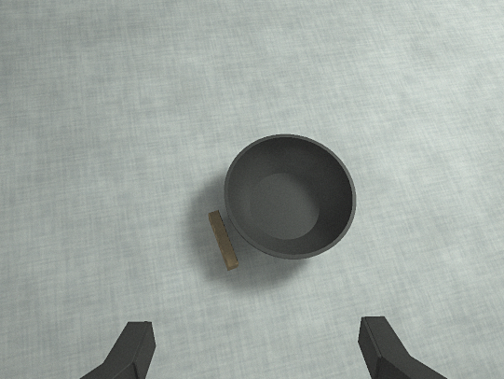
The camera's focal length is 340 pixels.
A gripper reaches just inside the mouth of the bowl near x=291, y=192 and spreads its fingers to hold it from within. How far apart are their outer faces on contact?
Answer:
4.5 inches
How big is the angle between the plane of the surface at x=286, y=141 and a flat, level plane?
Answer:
75 deg
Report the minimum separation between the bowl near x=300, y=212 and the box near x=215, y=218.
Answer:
0.4 inches
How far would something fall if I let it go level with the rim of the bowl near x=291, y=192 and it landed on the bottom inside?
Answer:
1.3 inches
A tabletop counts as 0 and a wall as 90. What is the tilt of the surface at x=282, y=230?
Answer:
0 deg
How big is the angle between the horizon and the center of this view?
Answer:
66 deg
